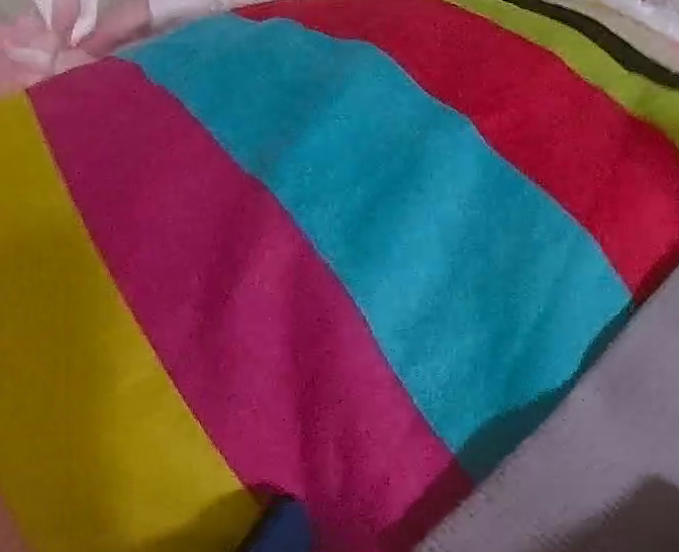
1. Work out how far the surface at column 125, row 39 is from the surface at column 463, row 451. Don't use digits.
Twenty-nine centimetres
2. Out of the surface at column 291, row 163 and the surface at column 652, row 307, which is closer in?
The surface at column 652, row 307
3. Kindly provide the distance between the surface at column 652, row 307 and the surface at column 358, row 401. Don't use digits.
Seven centimetres
4. Which would the camera see as farther away: the surface at column 607, row 242 or the surface at column 125, row 39?
The surface at column 125, row 39
5. So which is further, the surface at column 68, row 26 or the surface at column 463, row 451?
The surface at column 68, row 26
6. Compute the depth of the surface at column 358, row 401 in camera coordinates. Don't use digits.
Eleven centimetres
7. Checking: how far is the surface at column 68, row 26 from the surface at column 607, row 242? Don't use digits.
Twenty-nine centimetres
